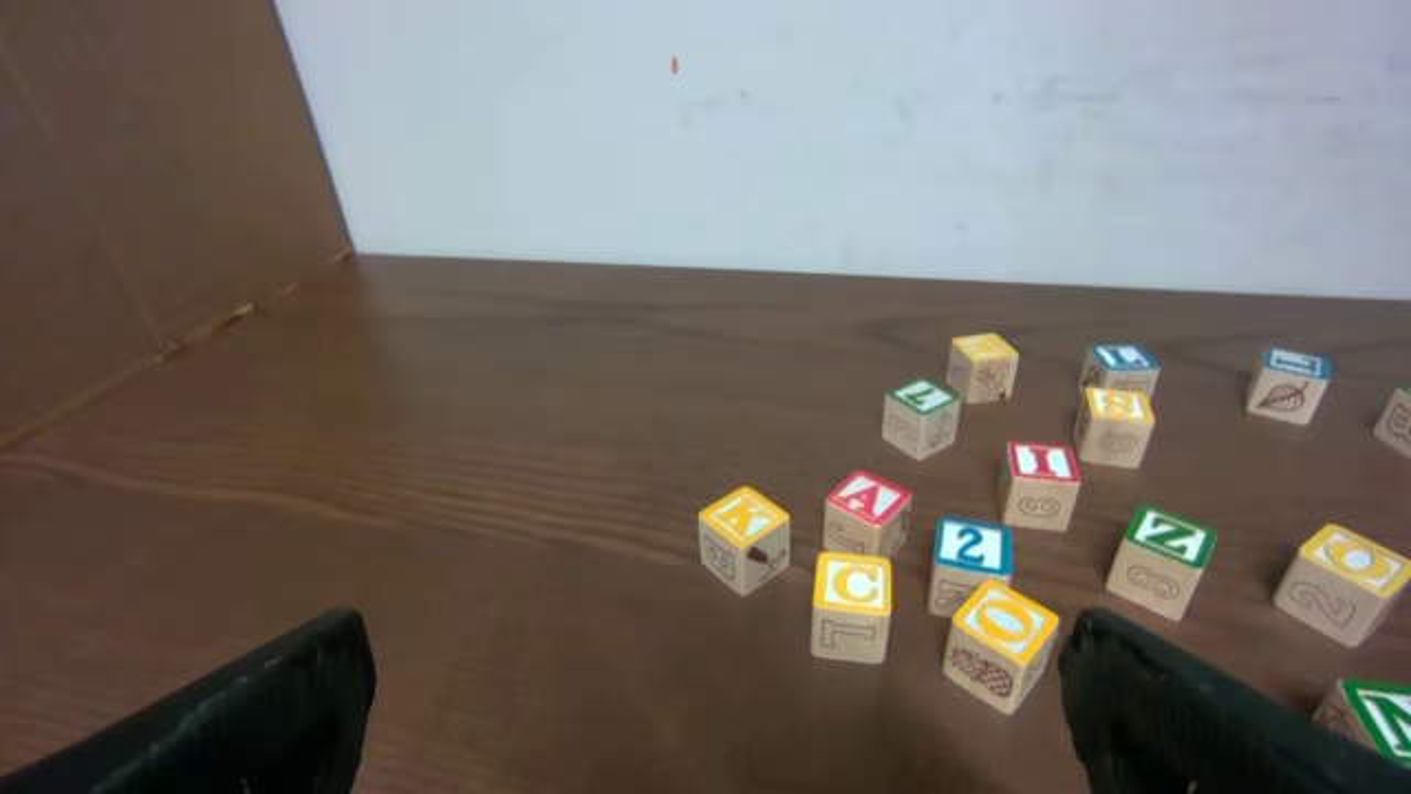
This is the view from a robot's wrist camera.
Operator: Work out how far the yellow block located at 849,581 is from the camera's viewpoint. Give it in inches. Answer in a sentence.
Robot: The z-distance from the camera to the yellow block located at 849,581 is 11.1 in.
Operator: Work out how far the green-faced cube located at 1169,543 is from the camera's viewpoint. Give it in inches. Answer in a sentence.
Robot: The z-distance from the camera to the green-faced cube located at 1169,543 is 11.4 in.
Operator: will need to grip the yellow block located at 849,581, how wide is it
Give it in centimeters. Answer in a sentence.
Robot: The breadth of the yellow block located at 849,581 is about 2.9 cm.
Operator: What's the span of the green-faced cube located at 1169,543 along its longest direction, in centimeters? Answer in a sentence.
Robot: The estimated length of the green-faced cube located at 1169,543 is 4.1 cm.
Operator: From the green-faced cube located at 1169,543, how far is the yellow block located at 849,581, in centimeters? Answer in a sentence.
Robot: Between the green-faced cube located at 1169,543 and the yellow block located at 849,581, the distance is 13.3 cm.
